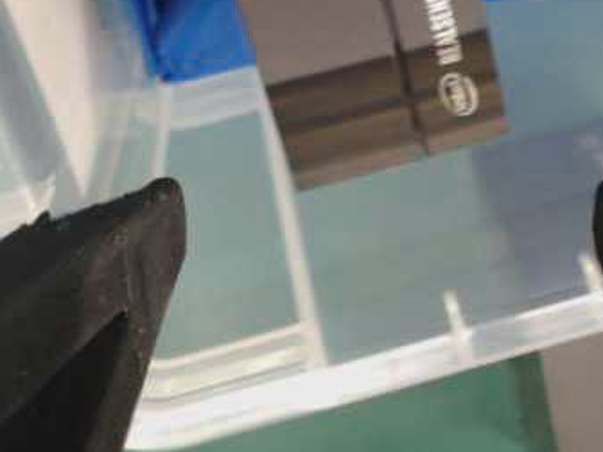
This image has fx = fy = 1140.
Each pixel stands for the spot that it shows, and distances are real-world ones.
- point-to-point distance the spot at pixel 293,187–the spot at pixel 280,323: 0.06 m
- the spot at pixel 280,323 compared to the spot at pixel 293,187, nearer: the spot at pixel 280,323
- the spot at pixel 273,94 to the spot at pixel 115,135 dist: 0.05 m
